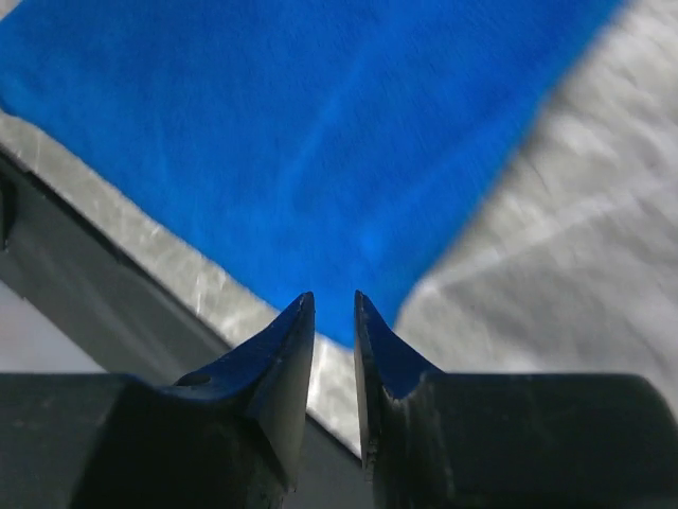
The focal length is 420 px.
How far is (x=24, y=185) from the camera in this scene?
0.968ft

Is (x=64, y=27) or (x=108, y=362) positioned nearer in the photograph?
(x=64, y=27)

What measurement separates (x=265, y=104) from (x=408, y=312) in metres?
0.116

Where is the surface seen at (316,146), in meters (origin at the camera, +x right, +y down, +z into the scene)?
(-0.014, -0.047, 0.183)

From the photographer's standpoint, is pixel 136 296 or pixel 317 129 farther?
pixel 136 296

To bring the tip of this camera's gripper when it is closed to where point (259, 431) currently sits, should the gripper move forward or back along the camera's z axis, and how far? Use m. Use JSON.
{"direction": "back", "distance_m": 0.074}

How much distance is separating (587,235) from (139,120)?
8.80 inches

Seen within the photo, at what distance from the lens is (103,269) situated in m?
0.292

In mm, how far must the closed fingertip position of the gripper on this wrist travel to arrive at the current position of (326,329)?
75

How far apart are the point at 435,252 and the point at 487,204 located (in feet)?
0.097

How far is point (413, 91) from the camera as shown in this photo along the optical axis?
0.510 feet

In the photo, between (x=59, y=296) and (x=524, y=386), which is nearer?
(x=524, y=386)

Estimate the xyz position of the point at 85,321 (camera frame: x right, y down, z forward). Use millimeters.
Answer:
(-211, 55, 332)

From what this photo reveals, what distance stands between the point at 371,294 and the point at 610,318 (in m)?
0.099

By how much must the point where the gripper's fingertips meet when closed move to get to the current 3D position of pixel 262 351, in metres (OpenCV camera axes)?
(-0.014, 0.003, -0.057)

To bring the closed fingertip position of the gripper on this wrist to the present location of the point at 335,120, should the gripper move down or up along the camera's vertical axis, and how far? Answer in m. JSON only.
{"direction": "up", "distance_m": 0.074}

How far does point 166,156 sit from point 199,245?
5.2 centimetres

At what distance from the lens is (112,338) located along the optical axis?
32.2 cm

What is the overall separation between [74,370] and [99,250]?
0.163 metres

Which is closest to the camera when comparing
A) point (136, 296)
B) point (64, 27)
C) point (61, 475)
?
point (61, 475)

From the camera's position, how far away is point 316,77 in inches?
6.72

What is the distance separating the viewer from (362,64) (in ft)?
0.526

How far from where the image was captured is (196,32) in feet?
0.614

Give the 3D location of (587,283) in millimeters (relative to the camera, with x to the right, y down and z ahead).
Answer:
(91, 12, 157)

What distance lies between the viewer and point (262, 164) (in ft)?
0.653

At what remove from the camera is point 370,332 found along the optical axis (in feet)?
0.344

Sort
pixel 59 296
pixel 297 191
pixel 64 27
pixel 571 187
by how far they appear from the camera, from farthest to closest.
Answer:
pixel 59 296, pixel 64 27, pixel 297 191, pixel 571 187
